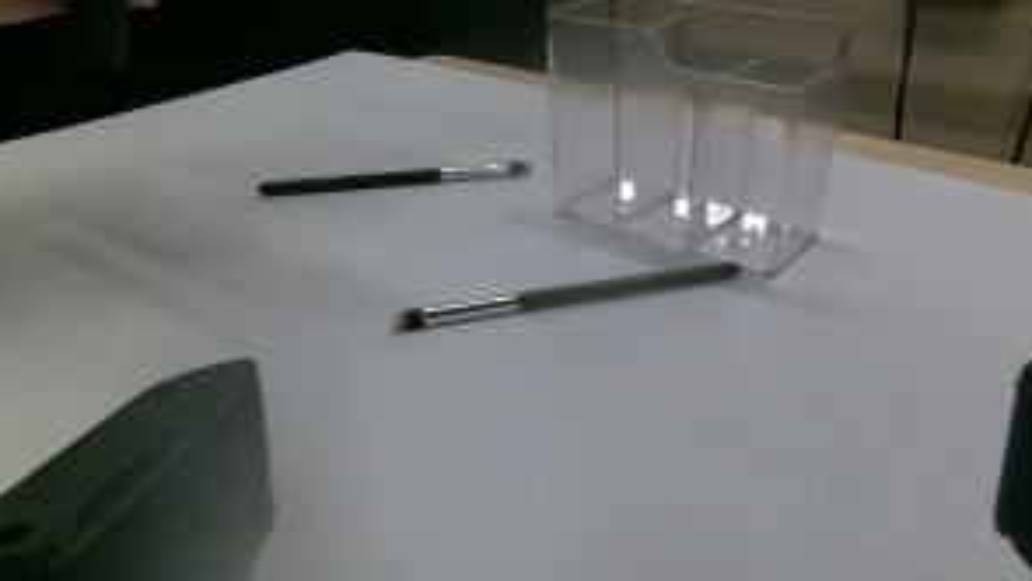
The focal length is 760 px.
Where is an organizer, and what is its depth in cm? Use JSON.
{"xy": [697, 85], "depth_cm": 31.6}
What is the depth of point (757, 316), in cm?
31.7
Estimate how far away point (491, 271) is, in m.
0.354
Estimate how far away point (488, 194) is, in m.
0.429
